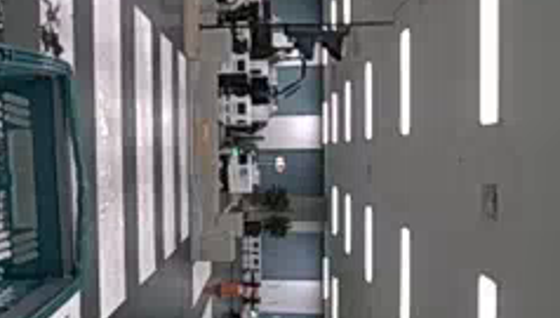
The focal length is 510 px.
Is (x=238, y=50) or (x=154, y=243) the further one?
(x=238, y=50)

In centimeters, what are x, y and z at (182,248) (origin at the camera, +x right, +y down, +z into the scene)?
(-114.9, 104.9, 585.8)

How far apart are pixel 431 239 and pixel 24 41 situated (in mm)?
4535

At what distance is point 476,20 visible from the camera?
440.6cm

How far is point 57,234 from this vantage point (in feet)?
1.401

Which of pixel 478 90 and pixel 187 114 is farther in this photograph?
pixel 187 114

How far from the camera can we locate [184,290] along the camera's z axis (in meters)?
6.052

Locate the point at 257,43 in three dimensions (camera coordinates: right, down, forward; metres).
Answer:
(-0.469, -2.229, 9.997)

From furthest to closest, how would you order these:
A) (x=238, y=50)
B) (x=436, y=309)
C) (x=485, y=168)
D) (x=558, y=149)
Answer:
(x=238, y=50), (x=436, y=309), (x=485, y=168), (x=558, y=149)

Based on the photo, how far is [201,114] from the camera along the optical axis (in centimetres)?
724.6

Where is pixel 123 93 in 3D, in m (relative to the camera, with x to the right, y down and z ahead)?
(-1.142, -0.483, 3.607)

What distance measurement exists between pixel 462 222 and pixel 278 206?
9.463 metres

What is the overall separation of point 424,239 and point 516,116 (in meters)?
2.339

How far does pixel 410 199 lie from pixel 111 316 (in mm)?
4090

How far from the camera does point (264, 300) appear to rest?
13954mm

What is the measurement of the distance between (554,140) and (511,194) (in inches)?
25.30

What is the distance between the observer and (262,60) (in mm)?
10231

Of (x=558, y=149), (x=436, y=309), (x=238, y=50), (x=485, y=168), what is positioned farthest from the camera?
(x=238, y=50)

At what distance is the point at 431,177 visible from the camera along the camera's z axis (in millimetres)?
5540

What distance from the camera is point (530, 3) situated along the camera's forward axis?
3.580 metres

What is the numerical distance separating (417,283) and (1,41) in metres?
5.245

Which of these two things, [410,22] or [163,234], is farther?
[410,22]

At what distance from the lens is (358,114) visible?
31.349ft
